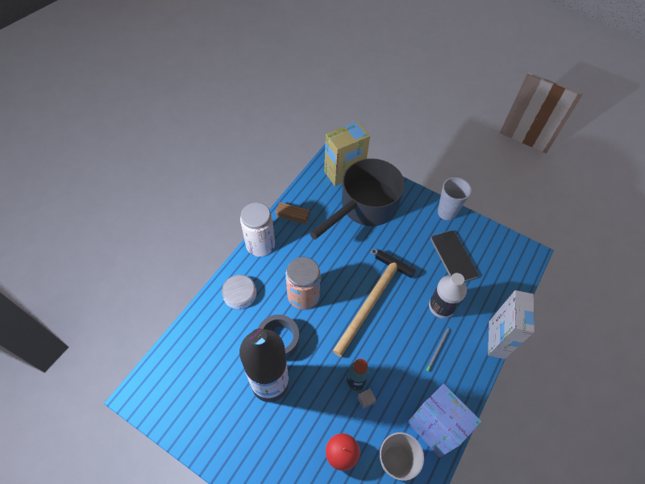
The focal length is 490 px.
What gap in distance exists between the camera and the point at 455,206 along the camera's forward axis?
132.3 cm

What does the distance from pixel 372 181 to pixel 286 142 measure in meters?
1.30

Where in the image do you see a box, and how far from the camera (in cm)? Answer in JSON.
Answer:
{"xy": [511, 324], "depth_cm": 106.2}

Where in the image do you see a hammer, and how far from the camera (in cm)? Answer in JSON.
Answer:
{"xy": [373, 298], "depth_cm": 123.8}

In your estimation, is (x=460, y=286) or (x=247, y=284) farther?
(x=247, y=284)

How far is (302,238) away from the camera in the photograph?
1354 mm

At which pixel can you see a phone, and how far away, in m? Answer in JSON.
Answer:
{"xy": [454, 255], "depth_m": 1.328}

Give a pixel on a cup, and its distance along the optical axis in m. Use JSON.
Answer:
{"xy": [455, 190], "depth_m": 1.368}

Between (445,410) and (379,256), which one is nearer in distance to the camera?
(445,410)

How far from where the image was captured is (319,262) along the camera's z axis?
4.318 feet

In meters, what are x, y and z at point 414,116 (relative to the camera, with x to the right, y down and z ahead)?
(0.525, -0.713, 2.781)

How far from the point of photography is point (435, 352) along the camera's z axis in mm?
1187

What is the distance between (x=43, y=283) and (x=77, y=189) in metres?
0.52

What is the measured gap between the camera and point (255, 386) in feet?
3.38

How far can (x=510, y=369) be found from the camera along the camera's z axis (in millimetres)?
2036

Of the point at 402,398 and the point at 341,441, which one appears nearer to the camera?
the point at 341,441

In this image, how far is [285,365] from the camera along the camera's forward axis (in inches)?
39.47

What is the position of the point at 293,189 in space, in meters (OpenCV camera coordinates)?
(-0.087, -0.156, 1.442)

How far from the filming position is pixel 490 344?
1.19 meters

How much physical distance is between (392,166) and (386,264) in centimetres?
28.2

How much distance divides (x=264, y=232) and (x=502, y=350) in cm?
63.7
